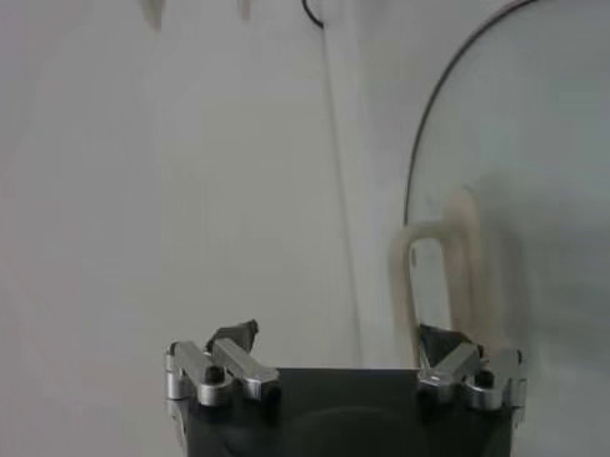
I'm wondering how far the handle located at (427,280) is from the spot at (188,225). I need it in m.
0.294 m.
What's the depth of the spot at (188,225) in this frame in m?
0.496 m.
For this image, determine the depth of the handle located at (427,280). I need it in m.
0.335 m.
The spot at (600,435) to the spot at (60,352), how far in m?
0.496 m.
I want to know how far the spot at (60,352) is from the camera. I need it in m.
0.459 m.
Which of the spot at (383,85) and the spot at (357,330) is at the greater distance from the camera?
The spot at (357,330).
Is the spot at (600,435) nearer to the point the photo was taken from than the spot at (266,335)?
Yes.
